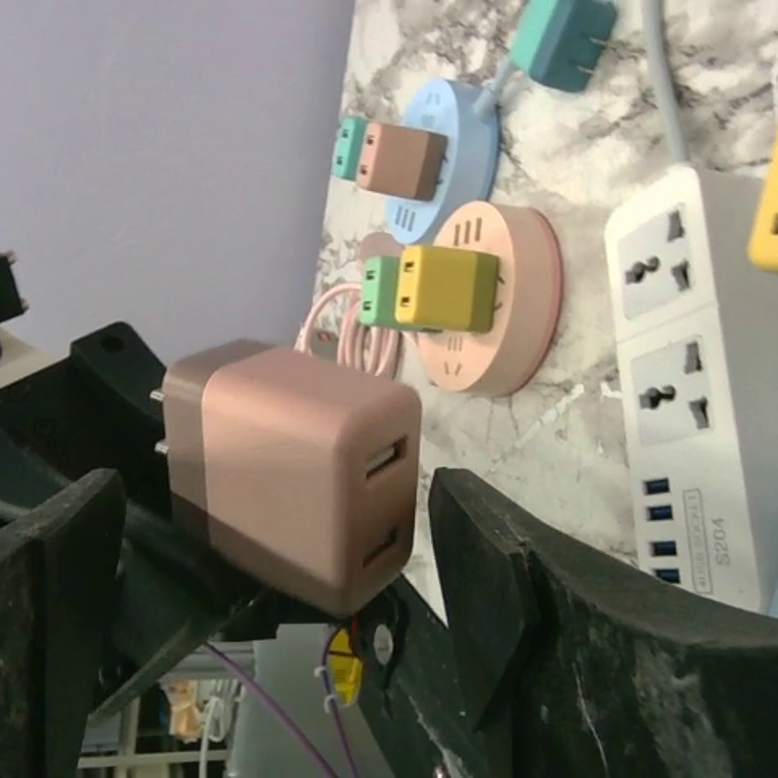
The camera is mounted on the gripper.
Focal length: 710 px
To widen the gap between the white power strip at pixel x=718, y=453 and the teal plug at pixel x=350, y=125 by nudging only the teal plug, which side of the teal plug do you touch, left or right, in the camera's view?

right

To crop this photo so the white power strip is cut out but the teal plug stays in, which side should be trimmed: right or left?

right

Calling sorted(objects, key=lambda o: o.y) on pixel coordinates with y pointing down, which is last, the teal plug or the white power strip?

the white power strip

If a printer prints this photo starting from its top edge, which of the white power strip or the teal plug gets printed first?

the teal plug

